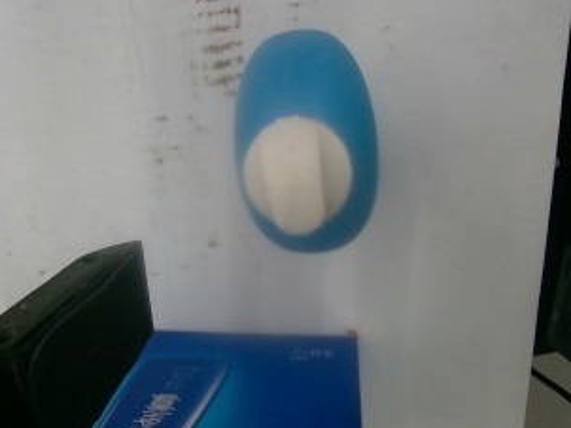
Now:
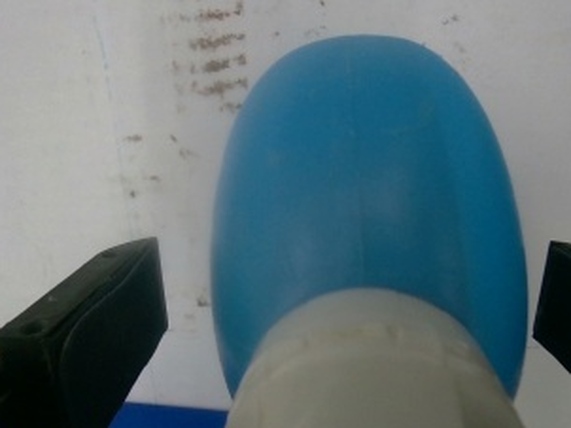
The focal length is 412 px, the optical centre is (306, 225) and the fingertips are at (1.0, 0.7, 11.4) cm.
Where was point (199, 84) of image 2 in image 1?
[209, 77]
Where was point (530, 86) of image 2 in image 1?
[441, 73]
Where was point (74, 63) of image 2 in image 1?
[118, 65]
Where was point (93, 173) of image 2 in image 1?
[130, 145]
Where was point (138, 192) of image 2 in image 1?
[164, 159]
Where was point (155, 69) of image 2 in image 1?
[178, 67]
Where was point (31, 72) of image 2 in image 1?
[85, 72]
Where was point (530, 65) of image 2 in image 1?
[440, 58]
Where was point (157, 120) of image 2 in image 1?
[179, 104]
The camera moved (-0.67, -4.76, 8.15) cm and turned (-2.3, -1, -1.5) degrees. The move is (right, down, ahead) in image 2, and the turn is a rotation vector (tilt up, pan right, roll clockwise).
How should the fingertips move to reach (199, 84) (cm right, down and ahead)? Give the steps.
Same point in image 1: (209, 77)
Lens distortion: small
With the camera's turn undone = (209, 77) rotated by (2.3, 1, 1.5) degrees = (219, 56)
Parallax in y = 56 - 84 = -28 px
Pixels from centre = 56 - 225 = -169 px
Depth = (focal length × move down - pixels from centre × move ahead) / parallax = (412 × (-4.76) - (-169) × 8.15) / (-28) = (-1961.12 - (-1377.35)) / (-28) = -583.77 / (-28) = 20.8 cm
Right of the camera = (x - centre x) × depth / focal length = (199 - 306) × 20.8 / 412 = -5.4 cm
Down from the camera = (y - centre y) × depth / focal length = (84 - 225) × 20.8 / 412 = -7.1 cm
From the fingertips = (right, down, depth) - fingertips = (-5.4, -7.1, 20.8) - (1.0, 0.7, 11.4) = (-6.4, -7.8, 9.4) cm
Would closing now pinch that exact spot? no
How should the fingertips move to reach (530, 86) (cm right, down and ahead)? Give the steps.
Same point in image 1: (441, 73)
Lens distortion: small
With the camera's turn undone = (441, 73) rotated by (2.3, 1, 1.5) degrees = (455, 57)
Parallax in x = 455 - 530 = -75 px
Pixels from centre = 455 - 306 = 149 px
Depth = (focal length × move right - pixels from centre × move ahead) / parallax = (412 × (-0.67) - 149 × 8.15) / (-75) = (-276.04 - 1214.35) / (-75) = -1490.39 / (-75) = 19.9 cm
Right of the camera = (x - centre x) × depth / focal length = (530 - 306) × 19.9 / 412 = 10.8 cm
Down from the camera = (y - centre y) × depth / focal length = (86 - 225) × 19.9 / 412 = -6.7 cm
From the fingertips = (right, down, depth) - fingertips = (10.8, -6.7, 19.9) - (1.0, 0.7, 11.4) = (9.8, -7.4, 8.5) cm
Would closing now pinch that exact spot? no
